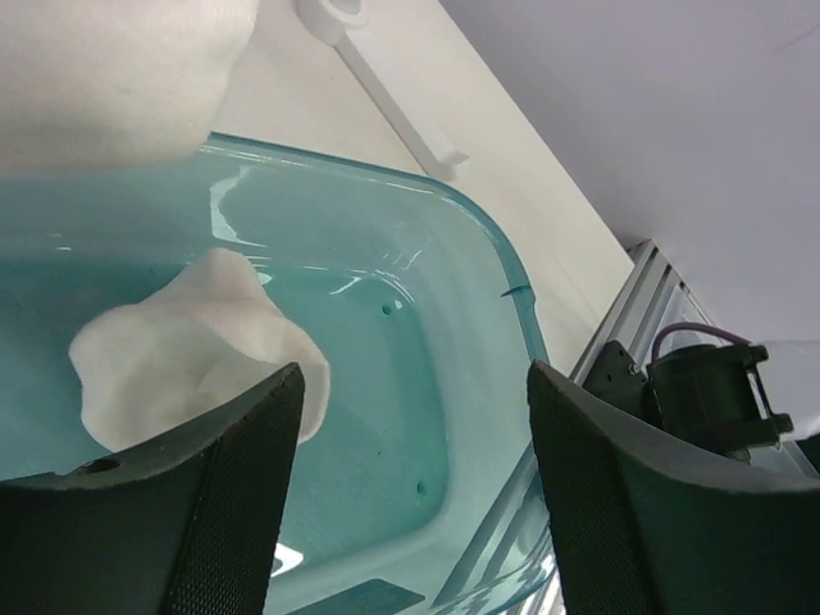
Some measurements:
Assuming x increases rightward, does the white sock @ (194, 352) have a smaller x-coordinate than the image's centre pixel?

yes

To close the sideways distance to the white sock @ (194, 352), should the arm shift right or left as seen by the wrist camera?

left

